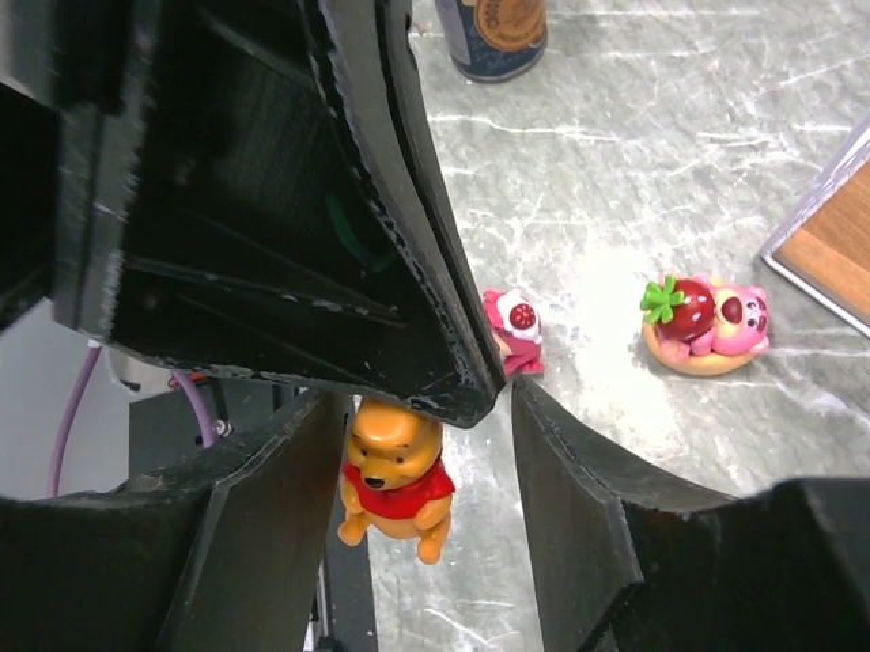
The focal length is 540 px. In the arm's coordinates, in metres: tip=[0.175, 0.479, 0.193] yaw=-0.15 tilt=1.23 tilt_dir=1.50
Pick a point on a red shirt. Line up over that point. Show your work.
Red shirt: at (400, 503)
Where the gripper would land: (425, 389)
Gap right in the image ≈ -0.006 m
Gap up in the image ≈ -0.030 m
Image right, in the arm's axes = (cos(yaw), sin(yaw)) = (cos(-0.15), sin(-0.15)) = (0.989, -0.149)
Image up, in the arm's axes = (-sin(yaw), cos(yaw)) = (0.149, 0.989)
Move = gap right × image right + gap up × image up = -0.006 × (0.989, -0.149) + (-0.030) × (0.149, 0.989) = (-0.010, -0.029) m
New position = tip + move = (0.175, 0.479) + (-0.010, -0.029) = (0.165, 0.450) m
Distance to move = √((-0.010)² + (-0.029)²) = 0.031 m
Already lined up (within 0.02 m)? 0.031 ≥ 0.02, so no
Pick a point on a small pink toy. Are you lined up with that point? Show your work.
Small pink toy: at (514, 319)
Where the gripper would land: (425, 389)
Gap right in the image ≈ 0.013 m
Gap up in the image ≈ 0.060 m
Image right, in the arm's axes = (cos(yaw), sin(yaw)) = (cos(-0.15), sin(-0.15)) = (0.989, -0.149)
Image up, in the arm's axes = (-sin(yaw), cos(yaw)) = (0.149, 0.989)
Move = gap right × image right + gap up × image up = 0.013 × (0.989, -0.149) + 0.060 × (0.149, 0.989) = (0.022, 0.057) m
New position = tip + move = (0.175, 0.479) + (0.022, 0.057) = (0.197, 0.536) m
Distance to move = √(0.022² + 0.057²) = 0.061 m
Lined up (within 0.02 m)? 0.061 ≥ 0.02, so no
